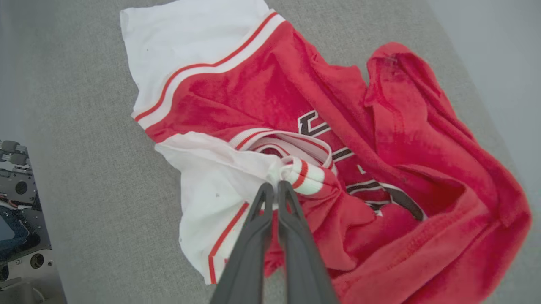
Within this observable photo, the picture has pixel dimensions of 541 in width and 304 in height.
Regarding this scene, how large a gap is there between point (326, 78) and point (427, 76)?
72mm

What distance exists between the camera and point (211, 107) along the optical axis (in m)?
0.168

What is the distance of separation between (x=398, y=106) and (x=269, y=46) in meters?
0.119

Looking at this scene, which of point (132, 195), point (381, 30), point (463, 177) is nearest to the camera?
point (463, 177)

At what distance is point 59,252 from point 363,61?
0.347 m

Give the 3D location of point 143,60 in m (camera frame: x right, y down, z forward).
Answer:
(-0.121, -0.087, 0.197)

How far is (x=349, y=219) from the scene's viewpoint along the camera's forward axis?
0.133 m

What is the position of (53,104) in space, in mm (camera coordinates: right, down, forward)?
(-220, -48, 204)

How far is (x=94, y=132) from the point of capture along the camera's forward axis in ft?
0.634

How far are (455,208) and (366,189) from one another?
0.054 metres

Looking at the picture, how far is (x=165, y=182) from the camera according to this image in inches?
7.13

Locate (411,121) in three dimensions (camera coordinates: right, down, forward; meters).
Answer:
(0.098, -0.021, 0.143)

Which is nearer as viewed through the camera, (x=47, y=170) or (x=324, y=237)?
(x=324, y=237)

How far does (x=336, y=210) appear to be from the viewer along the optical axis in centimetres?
12.8

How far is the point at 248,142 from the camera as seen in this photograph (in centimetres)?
14.7

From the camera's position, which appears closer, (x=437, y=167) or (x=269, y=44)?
(x=437, y=167)

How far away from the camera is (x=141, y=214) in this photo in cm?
17.9

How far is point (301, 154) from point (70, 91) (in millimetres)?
236

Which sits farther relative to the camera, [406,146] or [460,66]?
[460,66]

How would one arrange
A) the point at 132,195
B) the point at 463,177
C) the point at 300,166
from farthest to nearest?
the point at 132,195 > the point at 463,177 > the point at 300,166

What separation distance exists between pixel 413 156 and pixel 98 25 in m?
0.317

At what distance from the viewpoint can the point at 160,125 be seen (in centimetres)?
17.5

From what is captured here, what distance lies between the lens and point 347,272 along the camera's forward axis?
123mm
